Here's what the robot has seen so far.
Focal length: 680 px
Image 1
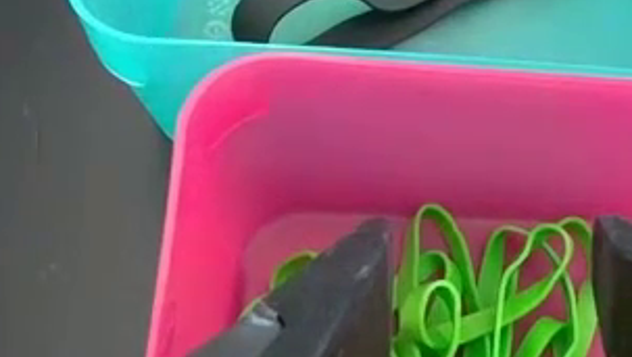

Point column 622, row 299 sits 88 mm from the camera.
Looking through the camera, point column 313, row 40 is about 214 mm away.
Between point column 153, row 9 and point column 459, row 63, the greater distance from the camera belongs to point column 153, row 9.
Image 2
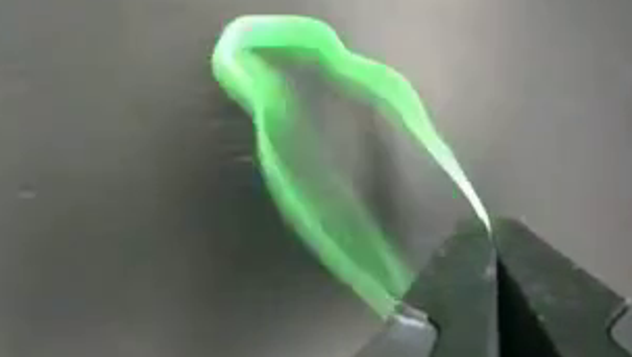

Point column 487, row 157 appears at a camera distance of 146 mm.
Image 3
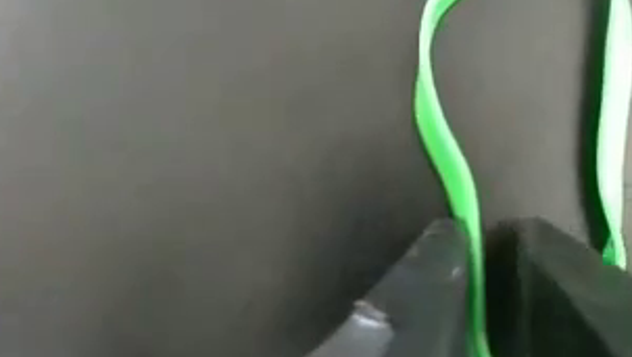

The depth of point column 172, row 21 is 115 mm.
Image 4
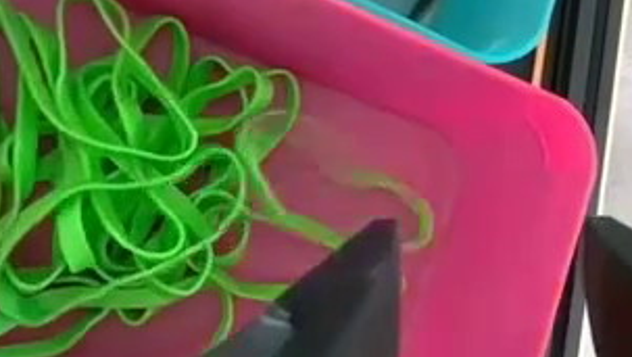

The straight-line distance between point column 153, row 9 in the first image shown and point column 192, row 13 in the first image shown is 28 mm.
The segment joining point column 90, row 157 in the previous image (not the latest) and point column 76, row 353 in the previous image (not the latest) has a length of 31 mm.
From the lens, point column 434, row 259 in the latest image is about 235 mm away.
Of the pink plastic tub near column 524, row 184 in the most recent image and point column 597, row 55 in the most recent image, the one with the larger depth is point column 597, row 55 in the most recent image.
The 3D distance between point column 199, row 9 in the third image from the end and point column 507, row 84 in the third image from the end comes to 67 mm.
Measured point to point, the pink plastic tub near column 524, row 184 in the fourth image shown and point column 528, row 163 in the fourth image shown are 7 mm apart.
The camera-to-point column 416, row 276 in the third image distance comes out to 82 mm.
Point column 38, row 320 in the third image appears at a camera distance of 116 mm.
